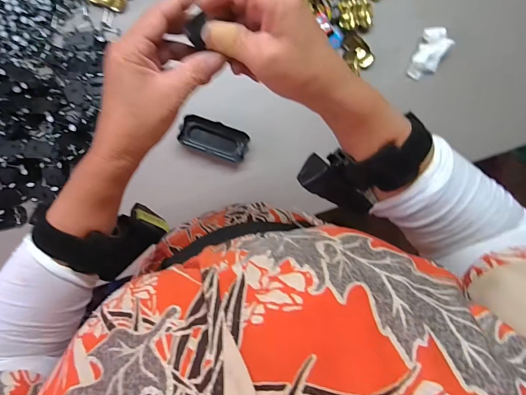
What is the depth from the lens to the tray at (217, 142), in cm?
53.5
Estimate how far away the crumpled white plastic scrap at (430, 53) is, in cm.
56.5
